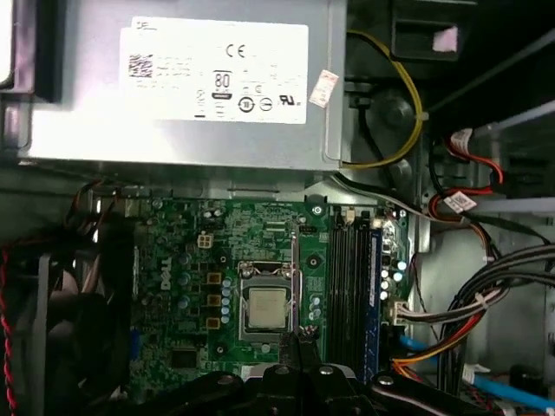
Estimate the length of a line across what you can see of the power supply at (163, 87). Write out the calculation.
Real span ≈ 11.6 cm
Endpoints: (63, 87), (342, 87)
Apparent span = 342 − 63 = 279 px
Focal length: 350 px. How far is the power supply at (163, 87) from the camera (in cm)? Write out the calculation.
Distance from the camera = focal length × real span ÷ apparent span = 350 × 11.6 ÷ 279 = 14.6 cm
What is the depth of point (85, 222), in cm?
22.2
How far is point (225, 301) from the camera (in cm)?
27.6
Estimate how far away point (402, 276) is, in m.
0.287
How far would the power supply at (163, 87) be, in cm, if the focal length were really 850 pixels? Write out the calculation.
Distance from the camera = focal length × real span ÷ apparent span = 850 × 11.6 ÷ 279 = 35.3 cm
